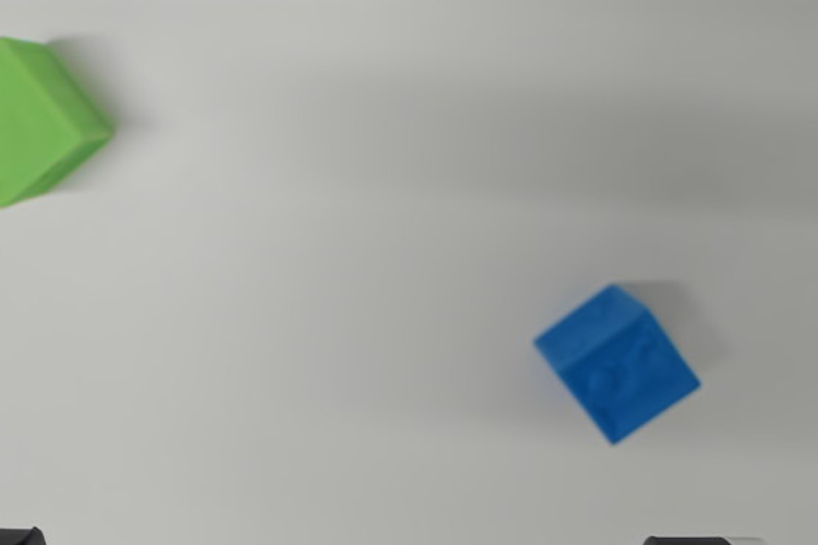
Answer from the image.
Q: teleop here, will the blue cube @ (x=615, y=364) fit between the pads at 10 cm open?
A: yes
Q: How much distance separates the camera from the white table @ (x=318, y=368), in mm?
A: about 427 mm
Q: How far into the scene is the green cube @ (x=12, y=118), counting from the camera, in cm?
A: about 33.9 cm
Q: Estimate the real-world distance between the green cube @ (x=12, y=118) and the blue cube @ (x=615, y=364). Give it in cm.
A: about 31.0 cm
